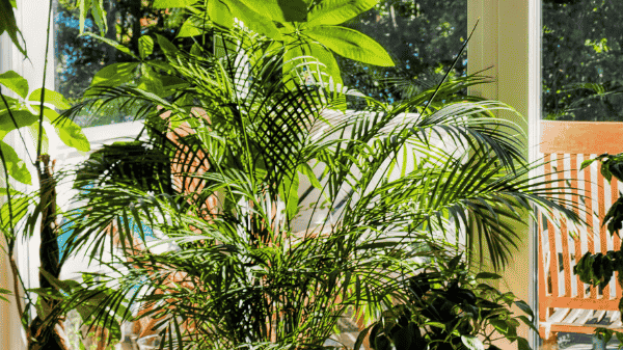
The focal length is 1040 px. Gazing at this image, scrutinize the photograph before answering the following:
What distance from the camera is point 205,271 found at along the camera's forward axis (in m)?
2.39

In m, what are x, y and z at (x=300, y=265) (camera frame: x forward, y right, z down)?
(2.40, -0.02, 0.21)

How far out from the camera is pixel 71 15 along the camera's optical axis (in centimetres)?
360

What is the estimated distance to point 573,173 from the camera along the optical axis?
9.65ft

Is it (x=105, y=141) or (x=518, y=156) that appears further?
(x=105, y=141)

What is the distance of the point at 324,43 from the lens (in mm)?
2551

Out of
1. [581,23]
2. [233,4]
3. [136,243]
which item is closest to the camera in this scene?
[233,4]

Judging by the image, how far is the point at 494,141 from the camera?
2544 mm

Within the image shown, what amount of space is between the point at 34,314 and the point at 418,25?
1567 mm

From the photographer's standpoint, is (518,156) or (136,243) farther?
(136,243)

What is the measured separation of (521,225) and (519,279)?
174mm

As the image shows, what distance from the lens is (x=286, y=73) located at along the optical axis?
2.56 meters

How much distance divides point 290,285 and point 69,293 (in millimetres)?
557

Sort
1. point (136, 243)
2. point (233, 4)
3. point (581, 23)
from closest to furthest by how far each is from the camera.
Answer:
point (233, 4)
point (581, 23)
point (136, 243)

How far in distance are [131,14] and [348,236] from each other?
1.39m

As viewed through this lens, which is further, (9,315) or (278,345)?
(9,315)

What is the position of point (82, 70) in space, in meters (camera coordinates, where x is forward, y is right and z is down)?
(3.60, -0.77, -0.36)

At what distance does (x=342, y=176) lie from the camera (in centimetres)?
248

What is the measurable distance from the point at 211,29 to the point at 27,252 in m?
1.45

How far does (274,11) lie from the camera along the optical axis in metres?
2.29

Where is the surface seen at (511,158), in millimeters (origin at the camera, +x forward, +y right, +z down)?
(2558, 497, -41)

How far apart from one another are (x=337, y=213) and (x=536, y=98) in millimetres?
667

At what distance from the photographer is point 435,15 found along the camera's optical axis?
9.88ft
